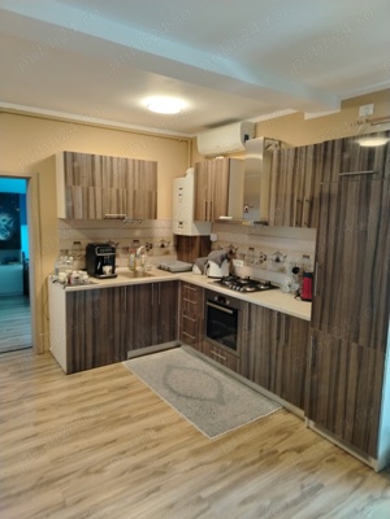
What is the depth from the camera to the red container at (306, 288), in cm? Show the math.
Opposite edges: (307, 272), (306, 301)
Physical size across the line of sight: about 26.3 cm
Size in pixels = sqrt((307 - 306)^2 + (301 - 272)^2) = 29 px
Focal length: about 360 px
Depth = focal length * physical size / size in pixels = 360 * 26.3 / 29 = 326.5 cm
